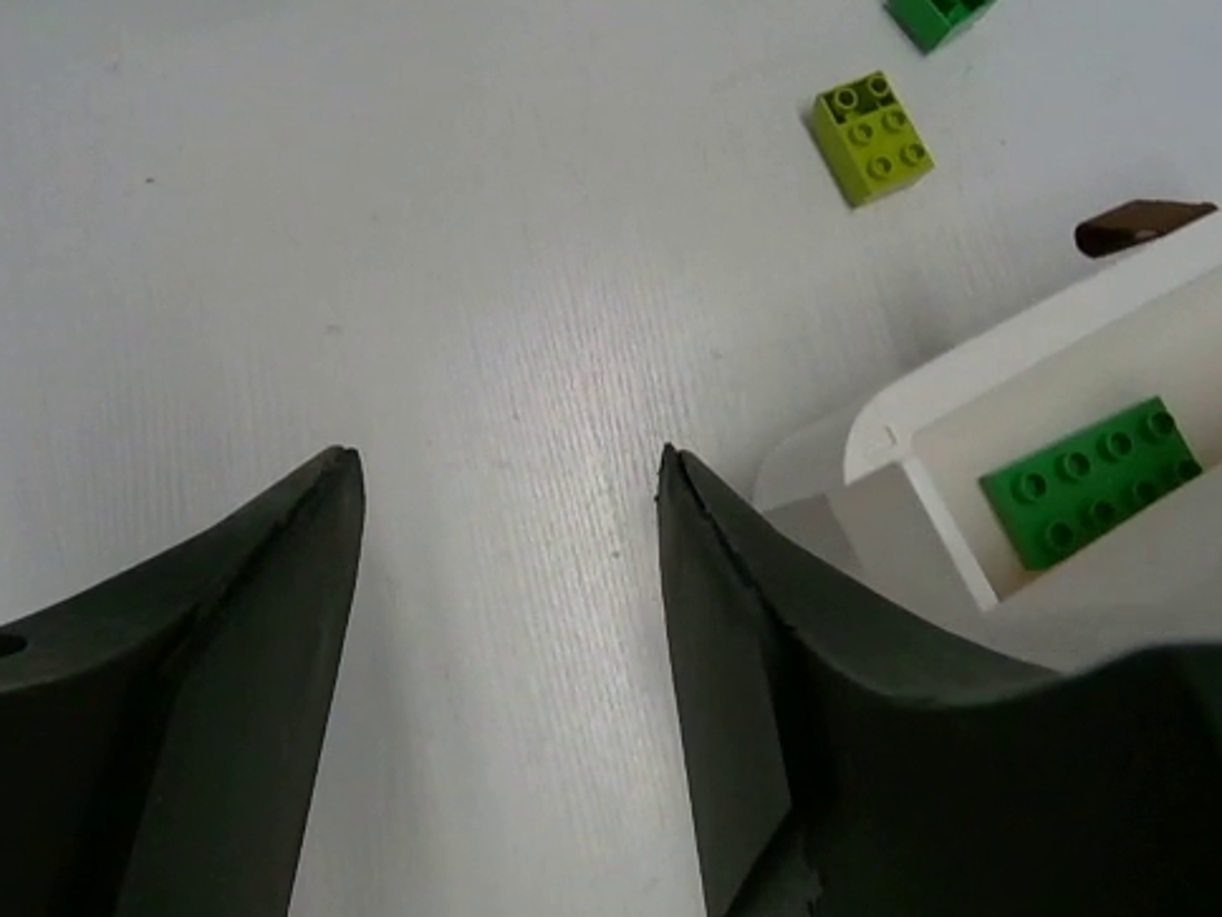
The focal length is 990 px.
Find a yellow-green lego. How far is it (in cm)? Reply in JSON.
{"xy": [872, 147], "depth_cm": 40.6}
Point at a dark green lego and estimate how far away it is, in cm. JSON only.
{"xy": [1069, 493], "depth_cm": 29.6}
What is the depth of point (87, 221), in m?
0.385
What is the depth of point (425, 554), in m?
0.368
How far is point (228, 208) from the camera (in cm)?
39.2
